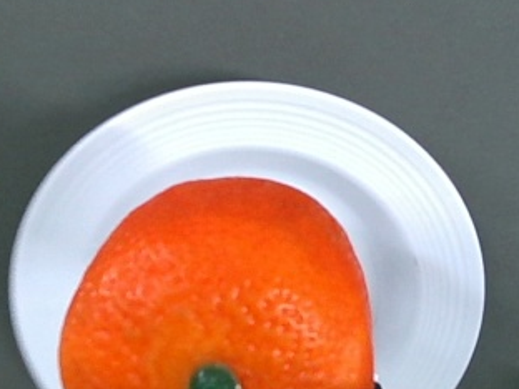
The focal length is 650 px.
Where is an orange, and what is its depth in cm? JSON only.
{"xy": [215, 353], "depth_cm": 11.6}
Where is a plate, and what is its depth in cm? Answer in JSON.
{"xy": [308, 140], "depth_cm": 27.8}
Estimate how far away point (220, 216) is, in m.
0.13
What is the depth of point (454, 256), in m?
0.29
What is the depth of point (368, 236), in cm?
30.3
